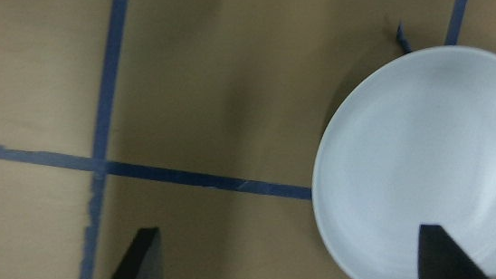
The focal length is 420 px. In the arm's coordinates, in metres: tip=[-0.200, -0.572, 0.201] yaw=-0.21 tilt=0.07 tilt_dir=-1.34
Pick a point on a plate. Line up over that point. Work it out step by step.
Plate: at (434, 141)
Going straight down, the gripper lands at: (261, 112)
Offset right in the picture ≈ 0.150 m
Offset up in the picture ≈ -0.029 m
Picture right, in the arm's axes = (cos(yaw), sin(yaw)) = (cos(-0.21), sin(-0.21)) = (0.978, -0.208)
Picture up, in the arm's axes = (-sin(yaw), cos(yaw)) = (0.208, 0.978)
Move = offset right × picture right + offset up × picture up = 0.150 × (0.978, -0.208) + (-0.029) × (0.208, 0.978) = (0.141, -0.060) m
Goal = tip + move = (-0.200, -0.572) + (0.141, -0.060) = (-0.059, -0.632) m
Length of the move = √(0.141² + (-0.060)²) = 0.153 m
Lined up before moving (within 0.02 m)? 0.153 ≥ 0.02, so no
